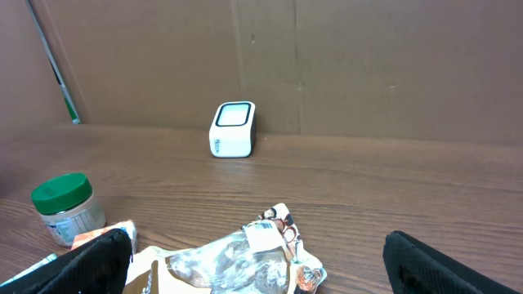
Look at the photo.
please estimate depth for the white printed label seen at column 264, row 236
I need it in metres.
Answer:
0.309 m
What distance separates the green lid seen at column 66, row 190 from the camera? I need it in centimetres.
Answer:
34.6 cm
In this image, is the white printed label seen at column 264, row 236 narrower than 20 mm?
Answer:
no
